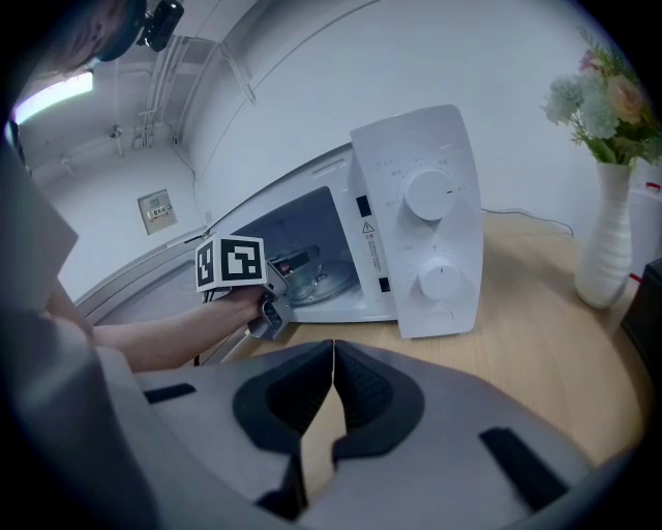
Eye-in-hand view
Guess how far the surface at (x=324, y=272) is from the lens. ~0.418 m
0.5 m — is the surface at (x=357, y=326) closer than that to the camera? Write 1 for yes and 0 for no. 1
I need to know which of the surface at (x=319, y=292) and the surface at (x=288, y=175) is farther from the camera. the surface at (x=319, y=292)
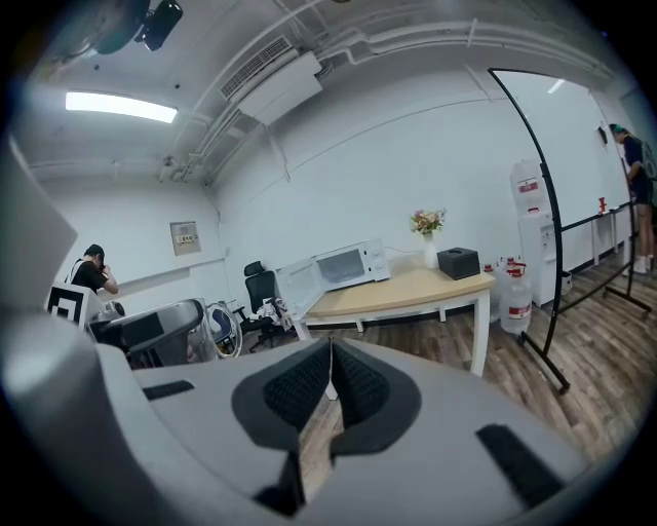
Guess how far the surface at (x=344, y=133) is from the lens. ~1.492 m
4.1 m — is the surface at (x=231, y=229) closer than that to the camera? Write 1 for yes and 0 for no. 1
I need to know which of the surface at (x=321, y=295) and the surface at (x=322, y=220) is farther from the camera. the surface at (x=322, y=220)
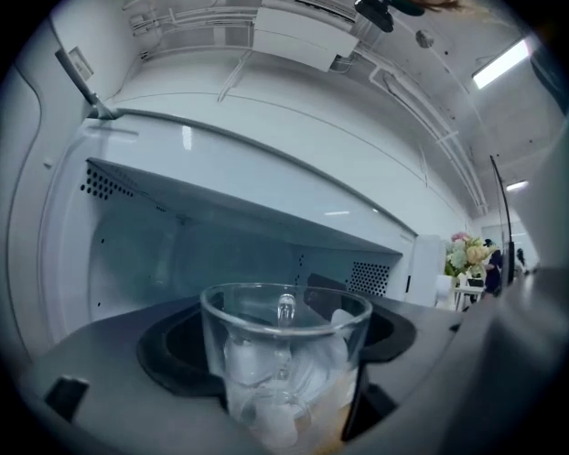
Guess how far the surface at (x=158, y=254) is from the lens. ~0.213 m
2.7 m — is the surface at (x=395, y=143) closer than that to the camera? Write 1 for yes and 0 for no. 1
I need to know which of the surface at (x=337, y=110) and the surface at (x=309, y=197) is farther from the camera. the surface at (x=337, y=110)
